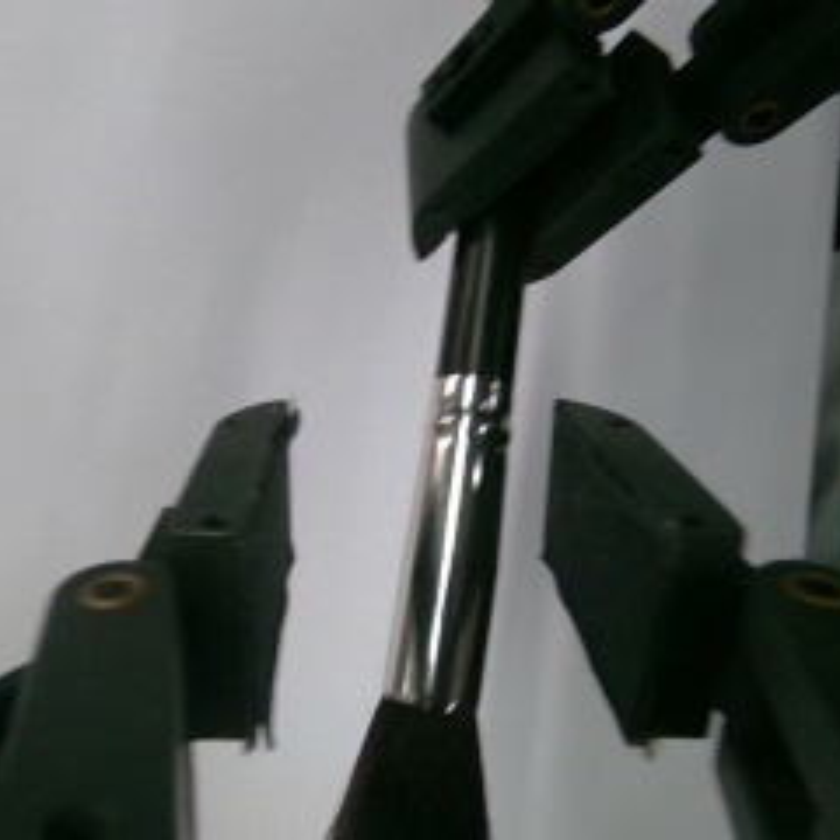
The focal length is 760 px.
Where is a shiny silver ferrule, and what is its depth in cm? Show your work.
Pixel: (432, 680)
Opposite edges: (429, 704), (480, 379)
Size in the image = sqrt((480 - 429)^2 + (704 - 379)^2) = 329 px
Actual size: about 4.4 cm
Depth = focal length * actual size / size in the image = 760 * 4.4 / 329 = 10.2 cm
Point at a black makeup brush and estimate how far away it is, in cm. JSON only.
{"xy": [418, 799], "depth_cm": 9.4}
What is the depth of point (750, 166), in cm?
23.8
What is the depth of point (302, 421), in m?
0.232
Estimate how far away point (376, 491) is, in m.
0.226
